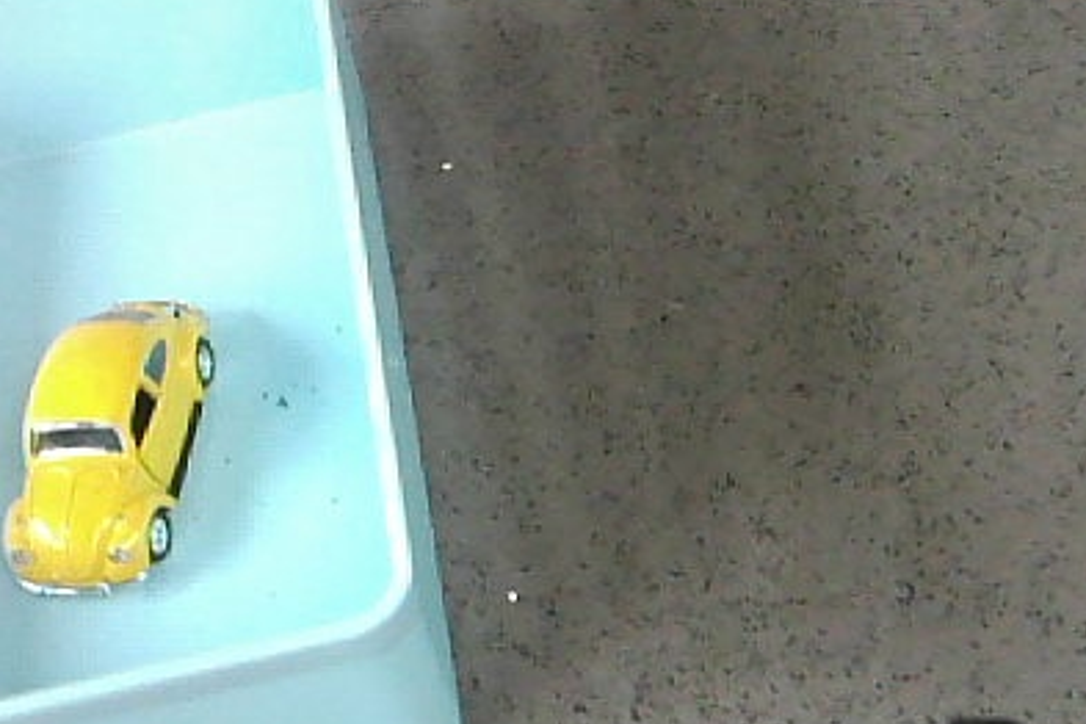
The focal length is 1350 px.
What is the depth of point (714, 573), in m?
0.40
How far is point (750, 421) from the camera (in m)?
0.43
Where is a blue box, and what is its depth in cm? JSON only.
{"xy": [15, 111], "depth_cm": 52.7}
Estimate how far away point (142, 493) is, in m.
0.42
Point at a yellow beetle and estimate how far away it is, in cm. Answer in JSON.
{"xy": [120, 385], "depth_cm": 42.2}
